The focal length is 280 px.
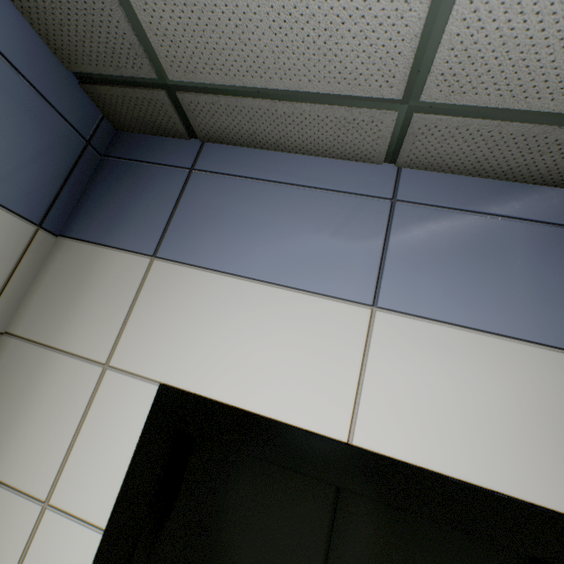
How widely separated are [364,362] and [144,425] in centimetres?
84

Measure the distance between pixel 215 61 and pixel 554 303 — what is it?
155cm

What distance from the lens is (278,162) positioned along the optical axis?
1.39 meters

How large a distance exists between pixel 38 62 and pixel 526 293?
2164mm

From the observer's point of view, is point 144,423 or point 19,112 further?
point 19,112

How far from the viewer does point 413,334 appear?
106 cm

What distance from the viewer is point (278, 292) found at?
1.18 meters

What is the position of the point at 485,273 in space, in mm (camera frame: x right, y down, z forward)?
(792, -33, 1100)

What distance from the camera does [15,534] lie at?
3.31 ft

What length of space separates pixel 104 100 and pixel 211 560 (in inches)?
80.2

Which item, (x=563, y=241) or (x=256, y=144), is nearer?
(x=563, y=241)

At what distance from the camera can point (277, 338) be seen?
1117mm

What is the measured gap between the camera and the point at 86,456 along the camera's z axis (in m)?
1.06

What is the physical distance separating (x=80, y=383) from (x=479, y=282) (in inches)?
64.8

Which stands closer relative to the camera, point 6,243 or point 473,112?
point 473,112

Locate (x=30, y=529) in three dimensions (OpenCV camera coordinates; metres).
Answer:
(-0.90, 0.88, 1.01)

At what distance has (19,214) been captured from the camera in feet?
4.04

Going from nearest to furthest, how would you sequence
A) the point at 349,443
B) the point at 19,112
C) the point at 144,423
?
the point at 349,443, the point at 144,423, the point at 19,112

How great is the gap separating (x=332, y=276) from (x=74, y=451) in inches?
47.6

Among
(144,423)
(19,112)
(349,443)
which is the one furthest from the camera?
(19,112)

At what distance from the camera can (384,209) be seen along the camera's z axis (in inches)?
48.9

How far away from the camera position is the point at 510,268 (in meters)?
1.09

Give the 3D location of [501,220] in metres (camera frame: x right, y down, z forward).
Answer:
(0.90, -0.25, 1.16)
